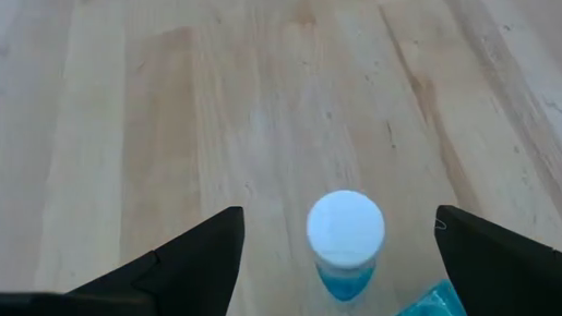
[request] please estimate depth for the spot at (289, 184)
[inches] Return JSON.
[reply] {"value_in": 8}
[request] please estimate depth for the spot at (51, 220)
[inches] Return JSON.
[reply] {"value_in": 9}
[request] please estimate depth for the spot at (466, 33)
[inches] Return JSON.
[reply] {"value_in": 9}
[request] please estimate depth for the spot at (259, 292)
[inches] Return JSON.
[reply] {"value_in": 7}
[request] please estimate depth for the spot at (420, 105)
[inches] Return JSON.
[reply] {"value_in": 9}
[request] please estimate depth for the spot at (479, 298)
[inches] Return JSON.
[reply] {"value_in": 3}
